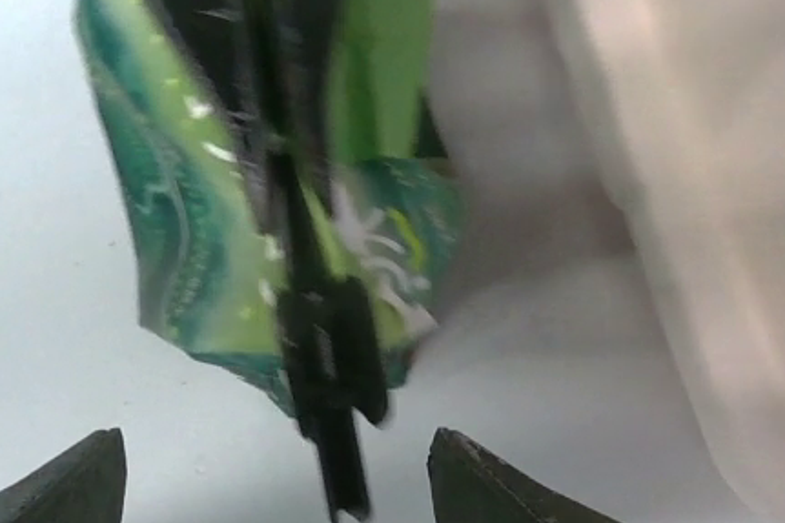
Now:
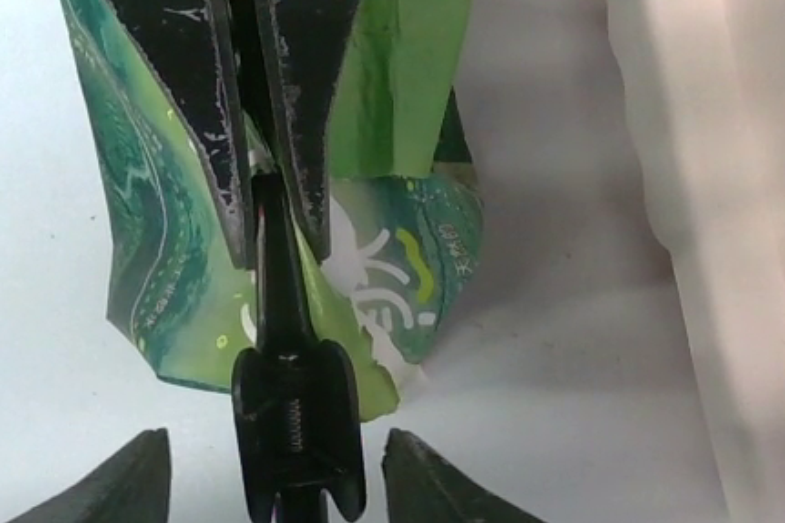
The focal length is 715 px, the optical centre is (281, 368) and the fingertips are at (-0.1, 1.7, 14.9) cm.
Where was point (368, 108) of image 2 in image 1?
[355, 105]
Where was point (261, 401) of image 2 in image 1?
[298, 331]
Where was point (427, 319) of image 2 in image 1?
[422, 284]
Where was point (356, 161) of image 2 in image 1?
[349, 149]
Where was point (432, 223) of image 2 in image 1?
[418, 203]
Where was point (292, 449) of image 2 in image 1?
[327, 375]
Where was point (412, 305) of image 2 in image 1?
[408, 271]
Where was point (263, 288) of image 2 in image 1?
[288, 240]
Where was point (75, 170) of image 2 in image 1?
[95, 203]
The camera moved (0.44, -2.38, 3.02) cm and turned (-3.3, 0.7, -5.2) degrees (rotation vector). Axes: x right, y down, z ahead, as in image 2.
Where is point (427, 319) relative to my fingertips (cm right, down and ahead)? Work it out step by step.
Match in image 1: (422, 284)
Lens distortion: small
Corrected for the turn = (422, 284) rotated by (3.3, -0.7, 5.2) degrees = (423, 255)
Parallax in y = 255 - 319 = -64 px
Pixels from centre = 255 - 368 = -113 px
Depth = (focal length * move down - pixels from centre * move ahead) / parallax = (715 * (-2.38) - (-113) * 3.02) / (-64) = (-1701.7 - (-341.26)) / (-64) = -1360.44 / (-64) = 21.3 cm
Right of the camera = (x - centre x) * depth / focal length = (427 - 281) * 21.3 / 715 = 4.3 cm
Down from the camera = (y - centre y) * depth / focal length = (319 - 368) * 21.3 / 715 = -1.5 cm
Offset = (right, down, depth) - fingertips = (4.3, -1.5, 21.3) - (-0.1, 1.7, 14.9) = (4.4, -3.2, 6.4) cm
Would closing now pinch that exact spot? no
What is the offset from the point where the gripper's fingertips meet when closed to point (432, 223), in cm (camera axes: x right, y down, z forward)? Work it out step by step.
Match in image 1: (418, 203)
Lens distortion: small
Corrected for the turn = (418, 203) rotated by (3.3, -0.7, 5.2) degrees = (427, 172)
Parallax in y = 172 - 223 = -51 px
Pixels from centre = 172 - 368 = -196 px
Depth = (focal length * move down - pixels from centre * move ahead) / parallax = (715 * (-2.38) - (-196) * 3.02) / (-51) = (-1701.7 - (-591.92)) / (-51) = -1109.78 / (-51) = 21.8 cm
Right of the camera = (x - centre x) * depth / focal length = (432 - 281) * 21.8 / 715 = 4.6 cm
Down from the camera = (y - centre y) * depth / focal length = (223 - 368) * 21.8 / 715 = -4.4 cm
Offset = (right, down, depth) - fingertips = (4.6, -4.4, 21.8) - (-0.1, 1.7, 14.9) = (4.7, -6.1, 6.9) cm
Would closing now pinch that exact spot? no
